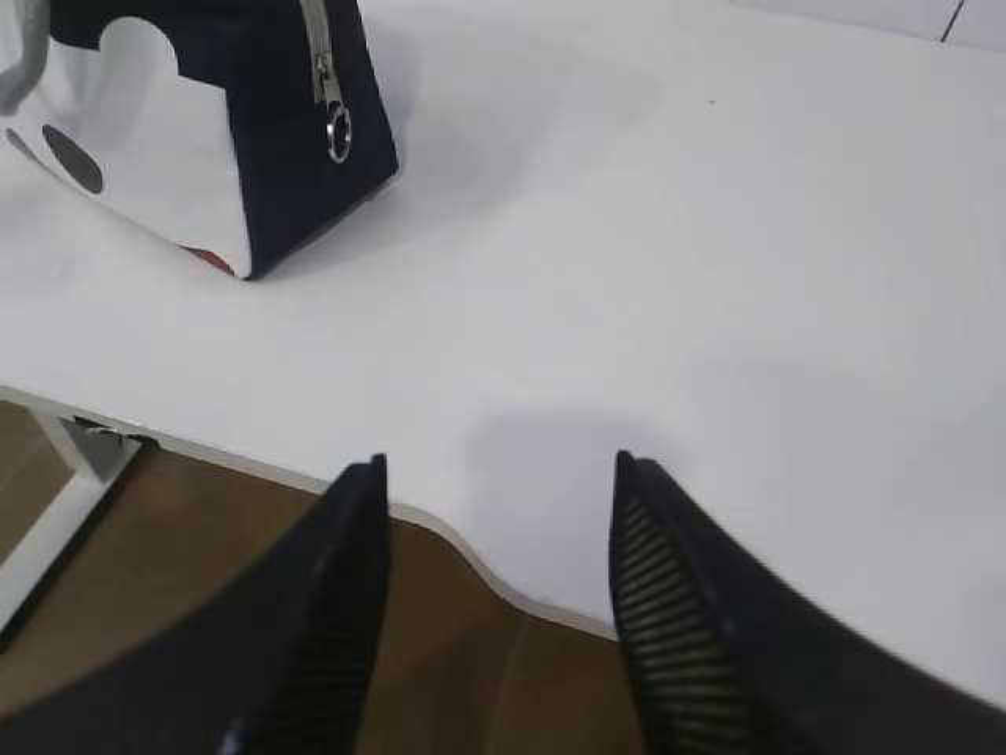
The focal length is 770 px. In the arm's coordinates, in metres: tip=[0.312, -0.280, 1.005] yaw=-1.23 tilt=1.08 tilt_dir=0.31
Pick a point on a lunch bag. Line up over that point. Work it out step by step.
Lunch bag: at (236, 142)
Spot straight below the gripper: below the picture
Offset right in the picture ≈ -0.115 m
Offset up in the picture ≈ 0.262 m
Picture right, in the arm's axes = (cos(yaw), sin(yaw)) = (cos(-1.23), sin(-1.23)) = (0.334, -0.942)
Picture up, in the arm's axes = (-sin(yaw), cos(yaw)) = (0.942, 0.334)
Move = offset right · picture right + offset up · picture up = -0.115 · (0.334, -0.942) + 0.262 · (0.942, 0.334) = (0.208, 0.196) m
Target = tip + move = (0.312, -0.280) + (0.208, 0.196) = (0.520, -0.084) m
Length of the move = √(0.208² + 0.196²) = 0.286 m
Lined up before moving (within 0.02 m)? 0.286 ≥ 0.02, so no
